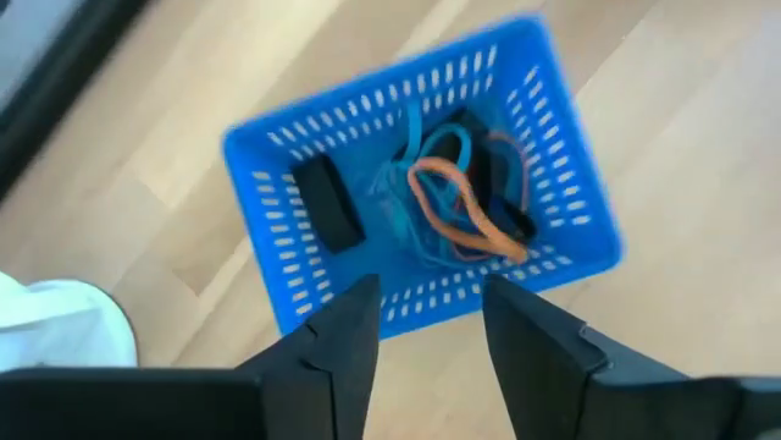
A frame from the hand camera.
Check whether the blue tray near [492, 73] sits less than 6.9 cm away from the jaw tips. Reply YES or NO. NO.
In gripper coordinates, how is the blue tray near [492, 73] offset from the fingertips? Right 3.9 cm, then up 5.9 cm, then forward 11.7 cm.
